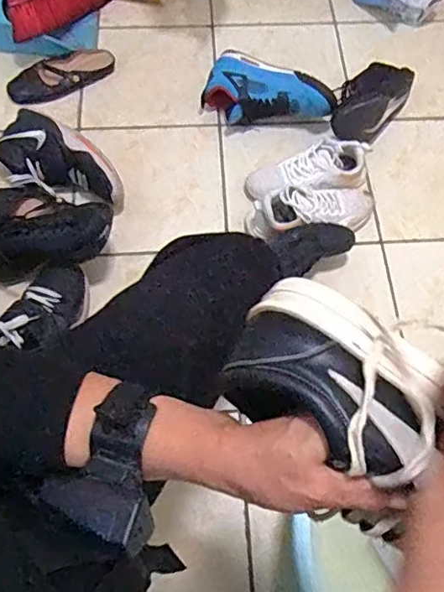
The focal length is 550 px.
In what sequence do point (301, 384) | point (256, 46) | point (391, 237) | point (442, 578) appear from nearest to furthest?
point (442, 578) < point (301, 384) < point (391, 237) < point (256, 46)

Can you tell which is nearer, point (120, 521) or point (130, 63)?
point (120, 521)

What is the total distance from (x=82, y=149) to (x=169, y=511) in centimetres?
63.1

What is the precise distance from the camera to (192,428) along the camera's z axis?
1.207ft

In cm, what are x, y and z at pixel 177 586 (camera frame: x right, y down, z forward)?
(-6.6, 43.1, 89.2)

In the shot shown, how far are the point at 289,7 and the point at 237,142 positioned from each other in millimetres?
443

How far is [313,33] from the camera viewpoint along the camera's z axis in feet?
4.013

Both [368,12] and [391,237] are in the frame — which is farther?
[368,12]

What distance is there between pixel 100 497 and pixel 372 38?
123.0 cm

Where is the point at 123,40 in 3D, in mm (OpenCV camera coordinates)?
(-234, -608, 1257)

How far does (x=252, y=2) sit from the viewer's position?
130.3cm

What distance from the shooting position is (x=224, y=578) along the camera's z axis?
89.1 centimetres

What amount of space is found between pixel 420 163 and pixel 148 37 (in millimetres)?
697

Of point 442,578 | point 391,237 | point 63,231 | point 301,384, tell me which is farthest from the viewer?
point 391,237

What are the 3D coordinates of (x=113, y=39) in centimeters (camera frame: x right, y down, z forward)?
(-25.8, -61.0, 125.8)

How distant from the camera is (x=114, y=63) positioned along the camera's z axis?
1192 millimetres

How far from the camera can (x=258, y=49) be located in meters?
1.222

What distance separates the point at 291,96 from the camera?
1.103m

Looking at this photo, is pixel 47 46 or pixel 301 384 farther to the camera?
pixel 47 46

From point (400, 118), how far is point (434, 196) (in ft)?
0.623

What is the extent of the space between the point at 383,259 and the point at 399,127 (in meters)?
0.313

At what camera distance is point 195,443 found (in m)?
0.362

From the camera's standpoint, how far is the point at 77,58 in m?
1.168
